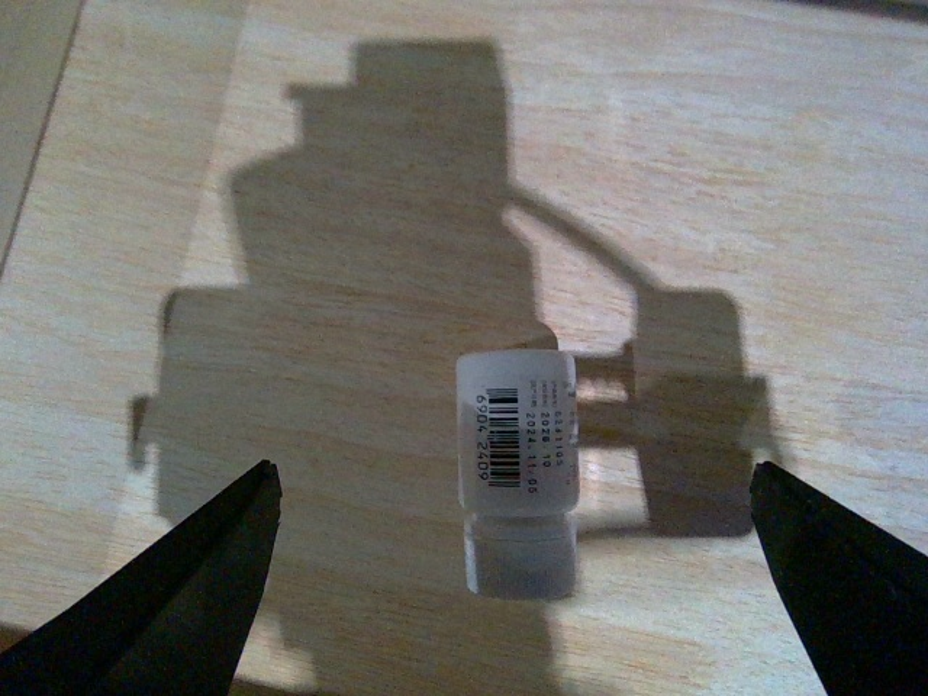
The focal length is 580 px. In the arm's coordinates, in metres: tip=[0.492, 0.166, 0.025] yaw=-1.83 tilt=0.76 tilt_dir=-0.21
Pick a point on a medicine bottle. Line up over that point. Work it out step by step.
Medicine bottle: pixel (519, 473)
Spot straight below the gripper: (505, 486)
Offset right in the image ≈ 0.003 m
Offset up in the image ≈ 0.003 m
Image right, in the arm's axes = (cos(yaw), sin(yaw)) = (cos(-1.83), sin(-1.83)) = (-0.256, -0.967)
Image up, in the arm's axes = (-sin(yaw), cos(yaw)) = (0.967, -0.256)
Move = offset right × image right + offset up × image up = 0.003 × (-0.256, -0.967) + 0.003 × (0.967, -0.256) = (0.002, -0.004) m
Target = tip + move = (0.492, 0.166) + (0.002, -0.004) = (0.494, 0.162) m
Distance to move = √(0.002² + (-0.004)²) = 0.004 m
Lined up to begin with (within 0.02 m)? 0.004 < 0.02, so yes
